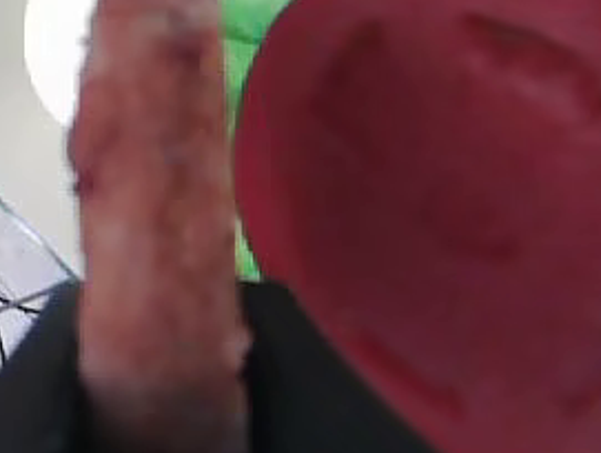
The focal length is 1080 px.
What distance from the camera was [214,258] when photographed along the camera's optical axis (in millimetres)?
91

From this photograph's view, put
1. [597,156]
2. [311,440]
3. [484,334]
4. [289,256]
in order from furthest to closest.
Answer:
[289,256]
[484,334]
[597,156]
[311,440]

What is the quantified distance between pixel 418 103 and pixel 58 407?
0.276 feet

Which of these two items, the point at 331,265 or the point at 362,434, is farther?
the point at 331,265

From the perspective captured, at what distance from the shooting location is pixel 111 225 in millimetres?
90

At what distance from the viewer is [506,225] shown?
154mm

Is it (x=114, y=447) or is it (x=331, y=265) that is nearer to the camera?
(x=114, y=447)

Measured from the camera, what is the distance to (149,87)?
0.092 meters

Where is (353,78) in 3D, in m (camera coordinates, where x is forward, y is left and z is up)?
(0.163, -0.008, 0.022)

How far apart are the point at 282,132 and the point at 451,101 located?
3.1 cm

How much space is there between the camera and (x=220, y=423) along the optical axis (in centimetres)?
9.3

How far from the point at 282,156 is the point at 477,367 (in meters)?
0.044

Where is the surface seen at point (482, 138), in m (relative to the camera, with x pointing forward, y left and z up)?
(0.152, -0.025, 0.012)

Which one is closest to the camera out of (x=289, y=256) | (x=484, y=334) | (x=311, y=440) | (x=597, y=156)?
(x=311, y=440)

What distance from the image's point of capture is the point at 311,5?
0.533 feet

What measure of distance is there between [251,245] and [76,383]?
95 mm

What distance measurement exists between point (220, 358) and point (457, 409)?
84 mm

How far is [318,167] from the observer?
0.567 feet

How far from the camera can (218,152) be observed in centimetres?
9.3

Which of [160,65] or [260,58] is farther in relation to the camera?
[260,58]

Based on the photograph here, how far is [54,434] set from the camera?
0.085m

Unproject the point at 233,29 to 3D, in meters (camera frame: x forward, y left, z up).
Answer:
(0.183, 0.011, 0.034)

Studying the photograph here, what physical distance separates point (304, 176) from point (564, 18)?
5.2 cm
